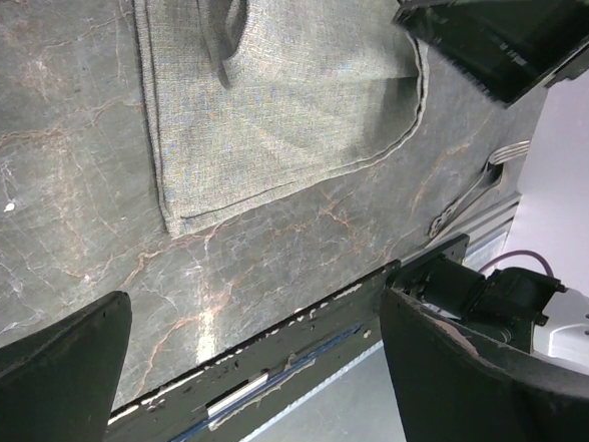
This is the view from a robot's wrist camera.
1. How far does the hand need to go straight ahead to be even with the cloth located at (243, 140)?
Approximately 145 mm
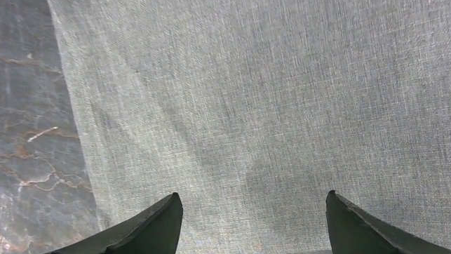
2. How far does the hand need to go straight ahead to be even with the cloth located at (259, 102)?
Approximately 70 mm
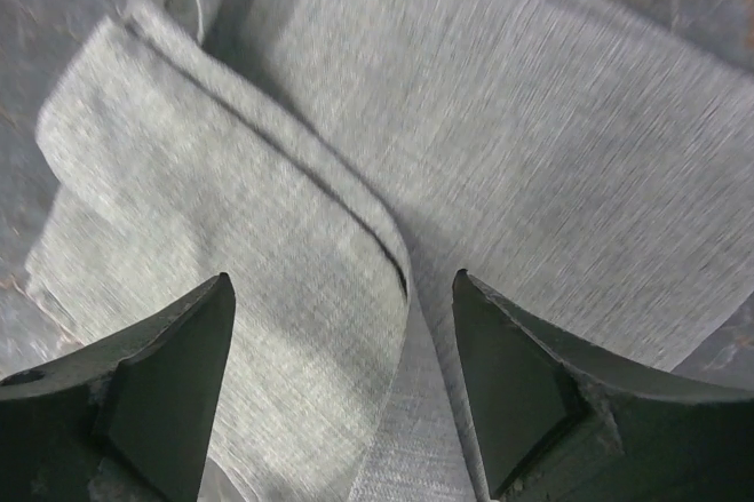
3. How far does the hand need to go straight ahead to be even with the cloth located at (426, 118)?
Approximately 62 mm
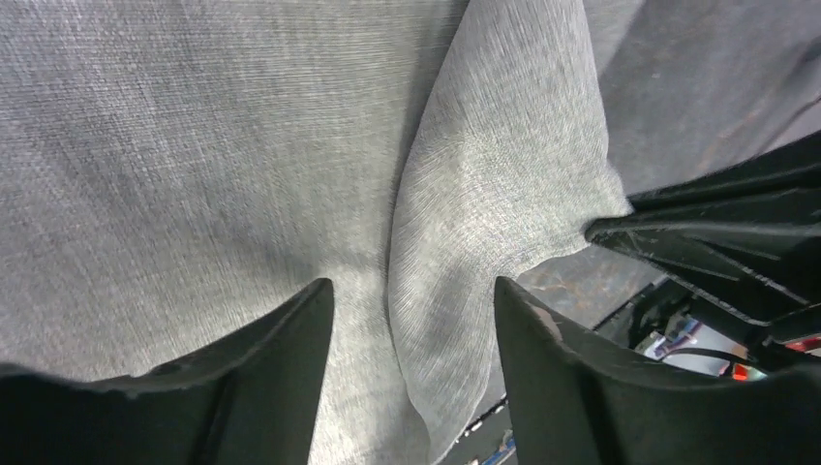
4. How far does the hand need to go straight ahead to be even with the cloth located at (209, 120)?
Approximately 19 mm
